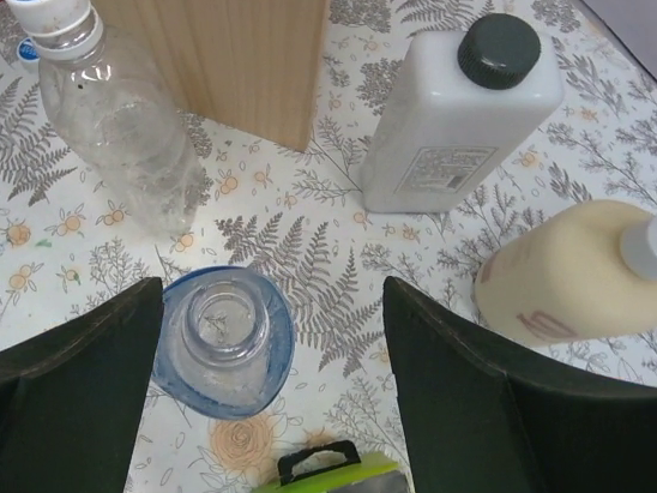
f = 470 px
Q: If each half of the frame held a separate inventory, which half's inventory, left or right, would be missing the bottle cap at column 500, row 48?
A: Left
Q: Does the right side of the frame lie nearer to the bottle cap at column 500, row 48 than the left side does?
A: Yes
